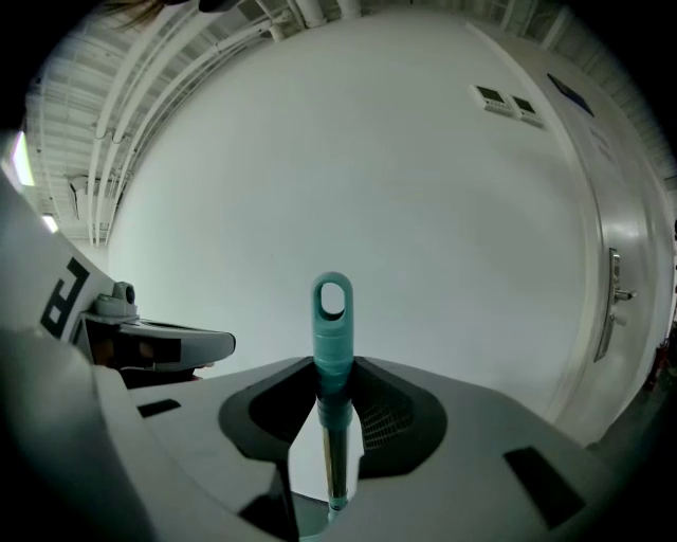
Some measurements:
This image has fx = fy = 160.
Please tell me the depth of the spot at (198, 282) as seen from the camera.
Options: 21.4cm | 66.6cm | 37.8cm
37.8cm
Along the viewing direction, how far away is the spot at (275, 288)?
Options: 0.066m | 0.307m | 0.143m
0.307m
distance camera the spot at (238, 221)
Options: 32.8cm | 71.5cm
32.8cm
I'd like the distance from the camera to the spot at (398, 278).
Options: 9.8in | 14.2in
9.8in
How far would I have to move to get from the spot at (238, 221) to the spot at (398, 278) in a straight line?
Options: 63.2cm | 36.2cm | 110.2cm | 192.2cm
36.2cm
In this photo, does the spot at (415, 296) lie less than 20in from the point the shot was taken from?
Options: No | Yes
Yes
